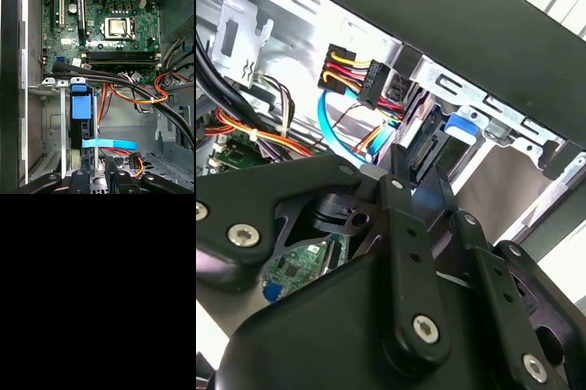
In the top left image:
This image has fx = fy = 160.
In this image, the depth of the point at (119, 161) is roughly 0.283 meters.
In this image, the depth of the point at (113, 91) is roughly 0.271 meters.
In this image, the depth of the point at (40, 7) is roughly 0.323 meters.
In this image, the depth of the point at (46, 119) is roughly 0.328 meters.
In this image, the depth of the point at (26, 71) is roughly 0.172 meters.
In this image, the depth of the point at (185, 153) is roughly 0.264 meters.
